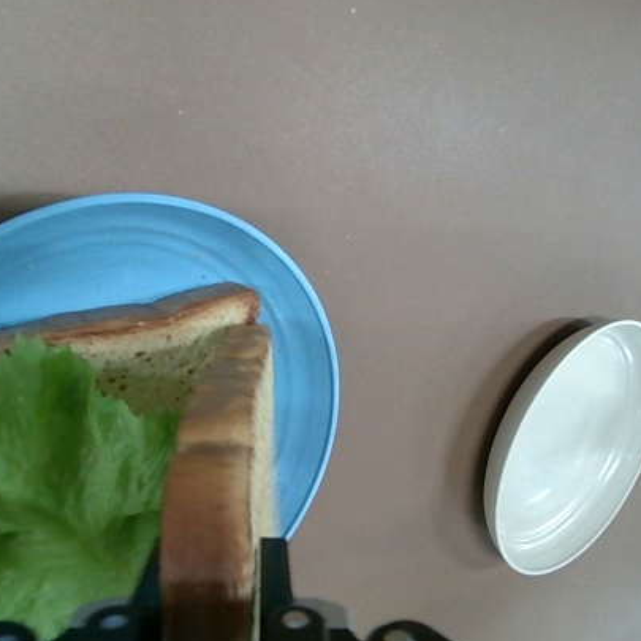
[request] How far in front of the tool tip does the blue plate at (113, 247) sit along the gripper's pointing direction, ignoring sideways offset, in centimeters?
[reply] The blue plate at (113, 247): 7.6 cm.
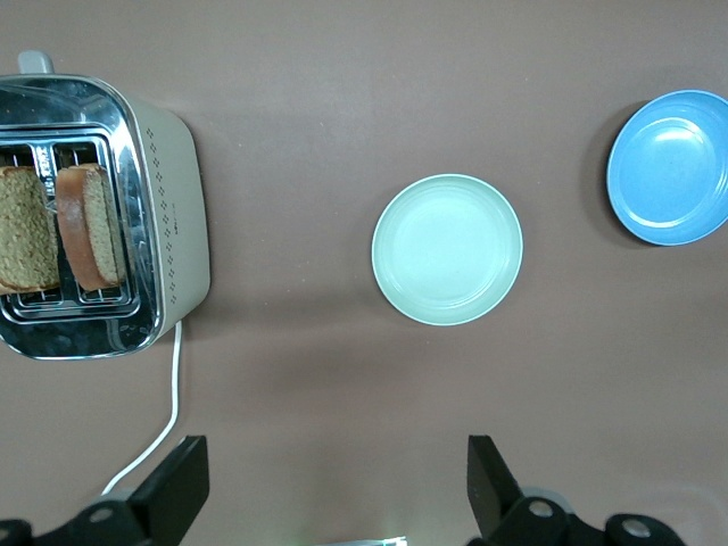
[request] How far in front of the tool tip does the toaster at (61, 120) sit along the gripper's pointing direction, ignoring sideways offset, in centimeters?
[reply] The toaster at (61, 120): 21.3 cm.
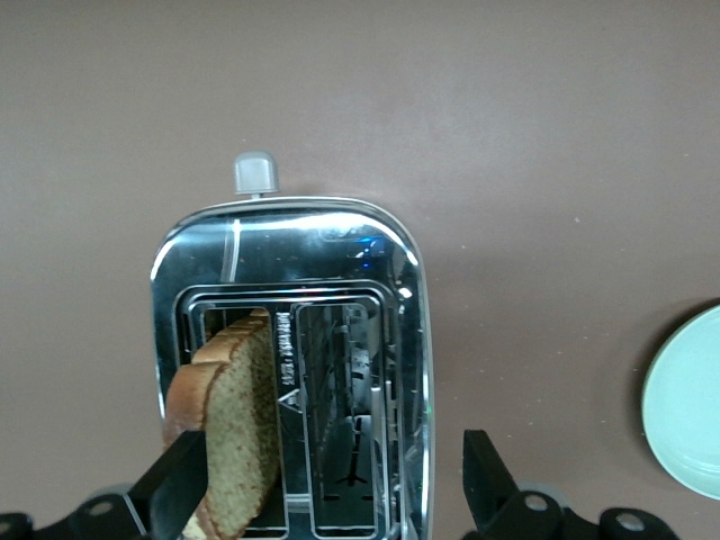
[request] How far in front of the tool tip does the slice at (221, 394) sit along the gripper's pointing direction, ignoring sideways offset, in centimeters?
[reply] The slice at (221, 394): 5.1 cm.
